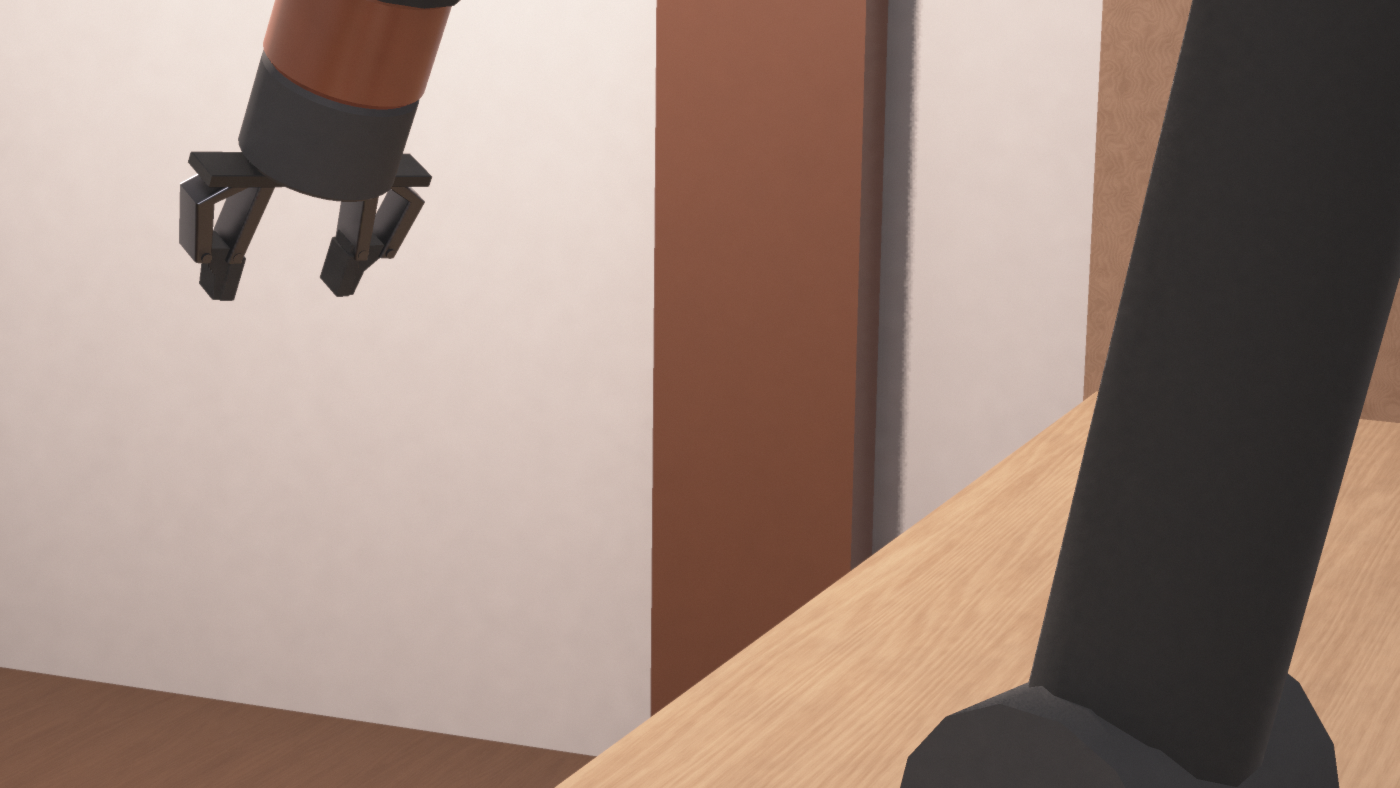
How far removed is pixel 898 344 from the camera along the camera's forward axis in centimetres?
334.5

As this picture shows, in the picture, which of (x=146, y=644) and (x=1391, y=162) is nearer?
(x=1391, y=162)

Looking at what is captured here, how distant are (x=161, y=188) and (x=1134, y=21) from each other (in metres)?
2.07

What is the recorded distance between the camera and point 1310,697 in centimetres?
134.7

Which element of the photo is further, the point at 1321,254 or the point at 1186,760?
the point at 1186,760

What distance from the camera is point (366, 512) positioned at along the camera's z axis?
12.141 feet

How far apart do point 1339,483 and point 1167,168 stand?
11.3cm

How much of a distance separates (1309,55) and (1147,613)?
177 millimetres

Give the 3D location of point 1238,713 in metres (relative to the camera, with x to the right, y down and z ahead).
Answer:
(0.167, 0.099, 0.741)

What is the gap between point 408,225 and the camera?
1072mm

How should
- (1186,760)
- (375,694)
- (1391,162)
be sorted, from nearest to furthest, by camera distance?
(1391,162)
(1186,760)
(375,694)

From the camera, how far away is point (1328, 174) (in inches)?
26.54

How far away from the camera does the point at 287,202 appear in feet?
11.93

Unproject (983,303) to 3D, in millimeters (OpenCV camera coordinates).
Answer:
(391, -125, 3290)

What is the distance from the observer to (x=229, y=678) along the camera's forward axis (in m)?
3.85

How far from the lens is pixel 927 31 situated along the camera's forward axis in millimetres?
3239

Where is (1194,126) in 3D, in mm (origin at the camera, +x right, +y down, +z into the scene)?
(143, -77, 690)

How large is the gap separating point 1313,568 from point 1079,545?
72 millimetres

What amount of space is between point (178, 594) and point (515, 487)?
64.5 cm

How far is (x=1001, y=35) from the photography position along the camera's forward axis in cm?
320.5

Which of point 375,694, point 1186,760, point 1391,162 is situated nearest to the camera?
point 1391,162

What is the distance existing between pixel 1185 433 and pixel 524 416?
289.2 cm

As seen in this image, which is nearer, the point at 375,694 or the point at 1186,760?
the point at 1186,760
